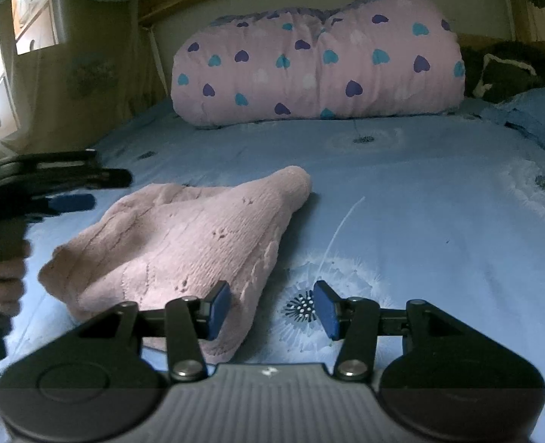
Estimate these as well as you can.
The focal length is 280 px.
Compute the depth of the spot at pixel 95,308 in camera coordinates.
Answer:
The camera is separated from the spot at pixel 95,308 by 16.2 cm.
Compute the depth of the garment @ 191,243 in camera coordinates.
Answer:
The camera is separated from the garment @ 191,243 by 16.9 cm.
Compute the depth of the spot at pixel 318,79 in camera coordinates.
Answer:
The camera is separated from the spot at pixel 318,79 by 62.7 cm.
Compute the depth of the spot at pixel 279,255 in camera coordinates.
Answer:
The camera is separated from the spot at pixel 279,255 by 27.4 cm.
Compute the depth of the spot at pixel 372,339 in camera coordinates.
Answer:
The camera is separated from the spot at pixel 372,339 by 6.9 cm.
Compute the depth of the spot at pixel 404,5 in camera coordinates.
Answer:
The camera is separated from the spot at pixel 404,5 by 51.2 cm.
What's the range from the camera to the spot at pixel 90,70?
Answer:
The depth of the spot at pixel 90,70 is 92.7 cm.
